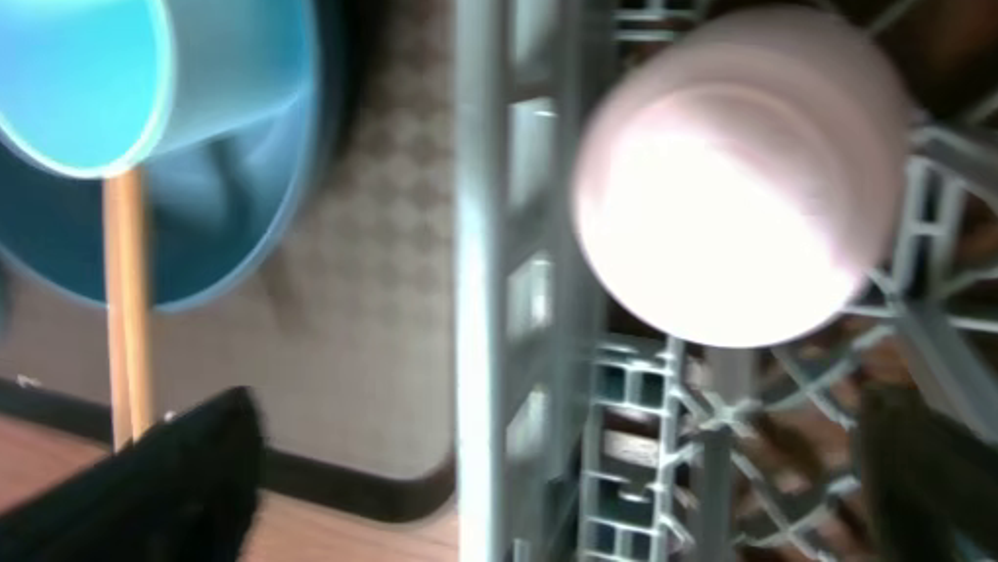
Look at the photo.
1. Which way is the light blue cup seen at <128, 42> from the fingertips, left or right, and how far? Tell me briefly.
Around 13.6 centimetres left.
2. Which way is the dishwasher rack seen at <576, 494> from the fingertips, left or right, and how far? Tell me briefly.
Around 1.2 centimetres right.
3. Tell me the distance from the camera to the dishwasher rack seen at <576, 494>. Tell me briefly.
I'd say 23.6 centimetres.
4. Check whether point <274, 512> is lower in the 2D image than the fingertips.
Yes.
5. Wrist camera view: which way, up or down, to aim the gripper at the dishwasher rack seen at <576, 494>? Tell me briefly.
Needs to go down.
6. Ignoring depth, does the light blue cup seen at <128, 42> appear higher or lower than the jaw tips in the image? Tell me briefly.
The light blue cup seen at <128, 42> is higher in the image.
